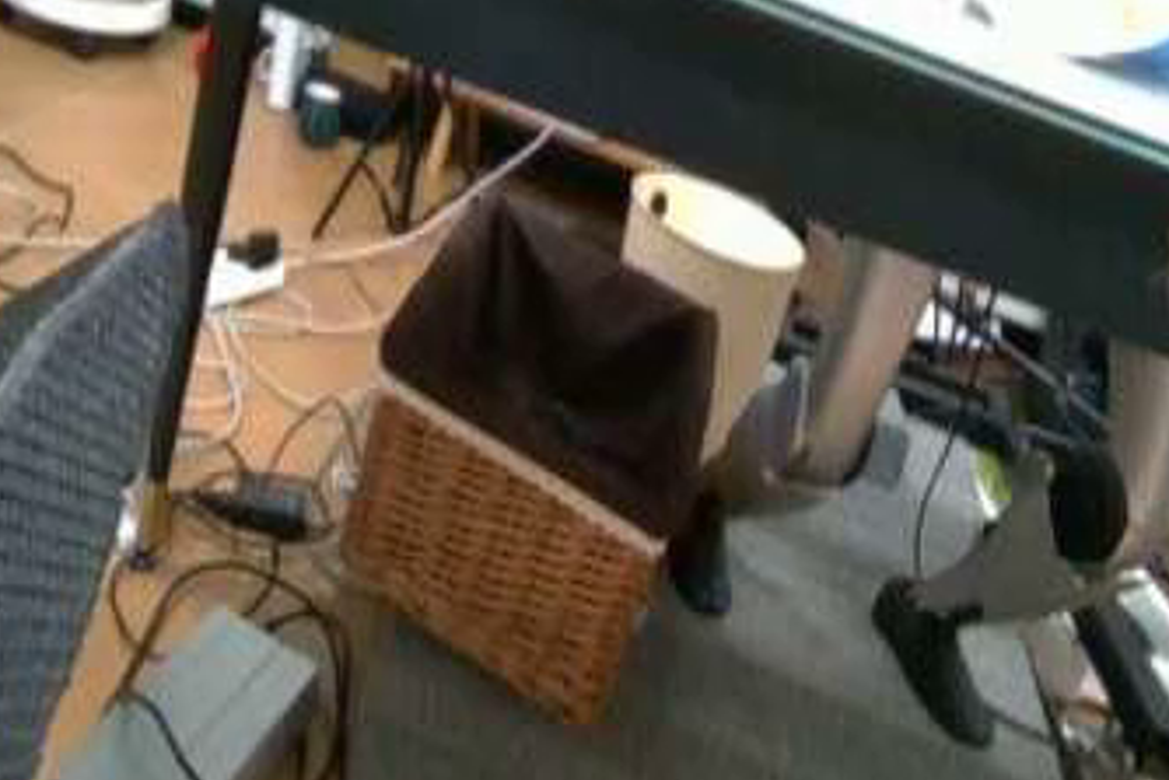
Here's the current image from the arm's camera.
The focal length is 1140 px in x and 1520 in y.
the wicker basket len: 0.29m.
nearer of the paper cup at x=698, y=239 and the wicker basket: The wicker basket.
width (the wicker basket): 0.18m.
